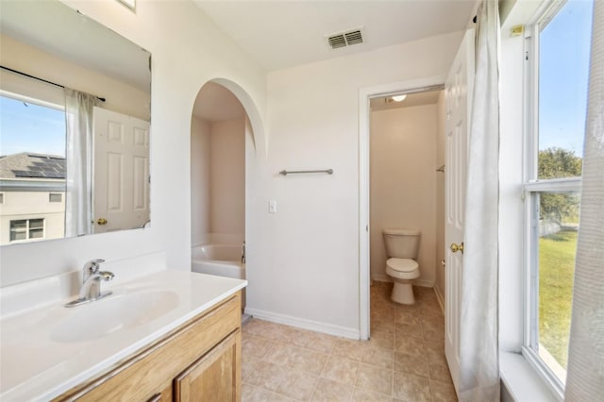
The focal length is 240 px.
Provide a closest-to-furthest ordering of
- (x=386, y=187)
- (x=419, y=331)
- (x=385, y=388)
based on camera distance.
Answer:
(x=385, y=388) → (x=419, y=331) → (x=386, y=187)

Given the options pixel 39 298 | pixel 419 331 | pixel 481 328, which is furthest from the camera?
pixel 419 331

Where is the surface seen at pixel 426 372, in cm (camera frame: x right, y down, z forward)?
(83, 115, 164)

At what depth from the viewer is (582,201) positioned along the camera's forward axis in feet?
1.66

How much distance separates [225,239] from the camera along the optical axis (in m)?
3.54

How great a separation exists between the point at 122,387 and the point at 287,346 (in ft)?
4.92

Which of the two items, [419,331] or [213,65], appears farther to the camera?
[419,331]

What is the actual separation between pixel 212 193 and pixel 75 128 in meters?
2.71

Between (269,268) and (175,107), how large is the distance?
5.18 ft

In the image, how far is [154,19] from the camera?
4.17ft

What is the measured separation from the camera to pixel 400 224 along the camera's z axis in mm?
3311

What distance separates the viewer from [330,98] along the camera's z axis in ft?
6.98

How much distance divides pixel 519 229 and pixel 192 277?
1.58 metres

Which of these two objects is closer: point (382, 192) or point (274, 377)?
point (274, 377)

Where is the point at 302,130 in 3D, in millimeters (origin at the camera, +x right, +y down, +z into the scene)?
(4, -637, 2215)

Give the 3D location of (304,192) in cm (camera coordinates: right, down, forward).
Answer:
(2, -8, 221)

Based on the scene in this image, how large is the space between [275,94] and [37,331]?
2.18 m

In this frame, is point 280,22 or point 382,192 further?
point 382,192

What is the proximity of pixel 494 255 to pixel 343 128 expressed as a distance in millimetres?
1420

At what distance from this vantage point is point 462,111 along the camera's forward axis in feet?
4.33

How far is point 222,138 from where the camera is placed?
3.60 m

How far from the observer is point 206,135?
3.57 m

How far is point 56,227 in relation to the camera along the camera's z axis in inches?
36.1
